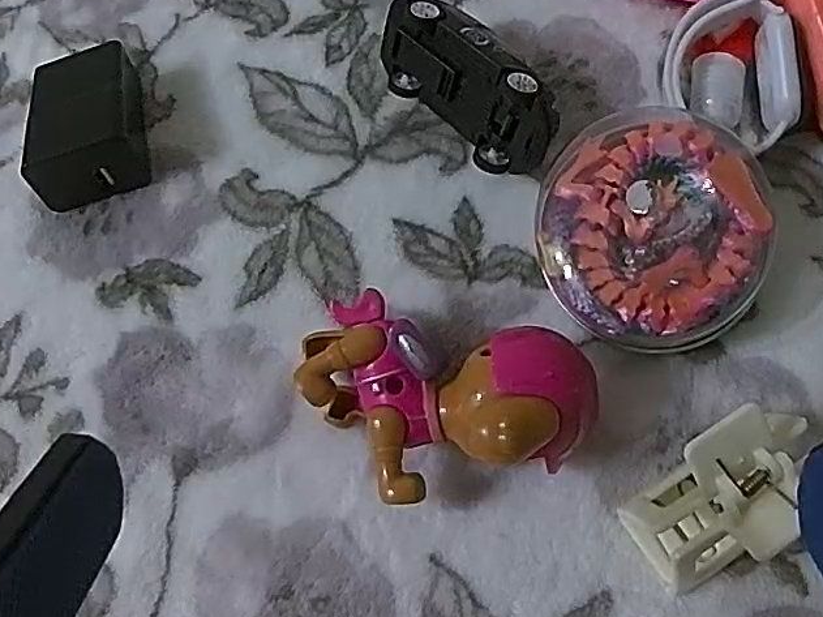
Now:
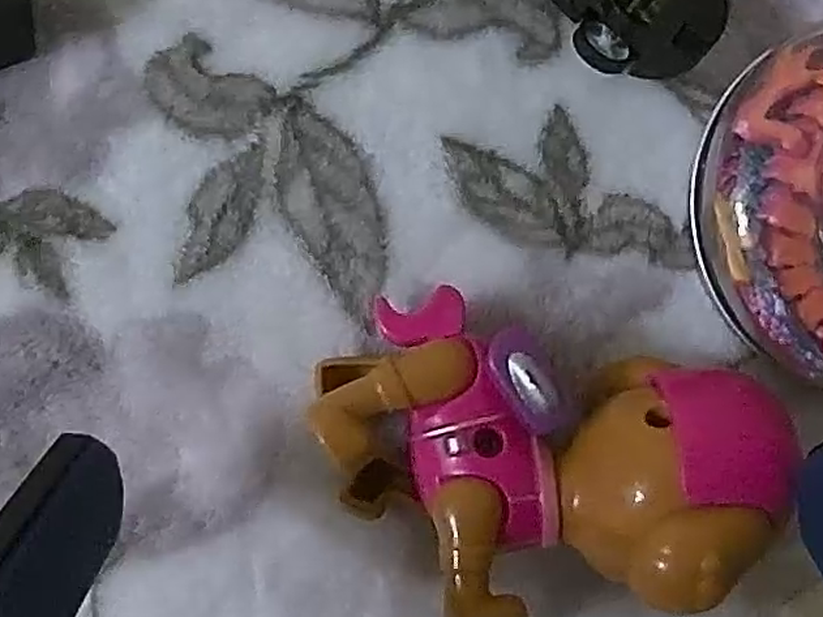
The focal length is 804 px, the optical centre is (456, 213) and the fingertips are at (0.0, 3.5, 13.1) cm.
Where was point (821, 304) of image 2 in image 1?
[614, 290]
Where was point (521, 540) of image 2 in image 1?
[417, 440]
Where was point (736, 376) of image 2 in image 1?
[547, 333]
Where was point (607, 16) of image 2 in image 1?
[490, 139]
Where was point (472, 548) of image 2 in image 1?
[388, 447]
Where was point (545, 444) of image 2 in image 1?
[430, 383]
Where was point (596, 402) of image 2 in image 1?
[465, 357]
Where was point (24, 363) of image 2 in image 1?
[143, 357]
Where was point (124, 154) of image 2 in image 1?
[207, 238]
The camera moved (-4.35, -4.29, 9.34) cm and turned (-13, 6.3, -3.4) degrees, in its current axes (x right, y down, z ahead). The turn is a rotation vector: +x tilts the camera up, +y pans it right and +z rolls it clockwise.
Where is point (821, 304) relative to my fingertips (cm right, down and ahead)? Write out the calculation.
Same point in image 1: (614, 290)
Lens distortion: too large to triangulate
Estimated depth: about 12.8 cm
Right of the camera: about 6.3 cm
Down from the camera: about 1.6 cm
Offset = (right, down, depth) - fingertips = (6.3, 1.6, 12.8) - (0.0, 3.5, 13.1) = (6.3, -1.9, -0.3) cm
Between the fingers? no
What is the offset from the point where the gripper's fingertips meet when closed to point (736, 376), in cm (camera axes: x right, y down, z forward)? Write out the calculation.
Same point in image 1: (547, 333)
Lens distortion: large, but it mostly cancels out here
Corrected for the turn = (547, 333) rotated by (13, -6.3, 3.4) degrees = (456, 152)
Disparity in x = 456 - 736 = -280 px
Pixels from centre = 456 - 456 = 0 px
Depth = (focal length * move right - pixels from centre * move ahead) / disparity = (804 * (-4.35) - 0 * 9.34) / (-280) = (-3497.4 - 0) / (-280) = -3497.4 / (-280) = 12.5 cm
Right of the camera: about 4.6 cm
Down from the camera: about 2.7 cm
Offset = (right, down, depth) - fingertips = (4.6, 2.7, 12.5) - (0.0, 3.5, 13.1) = (4.6, -0.8, -0.6) cm
Between the fingers? maybe
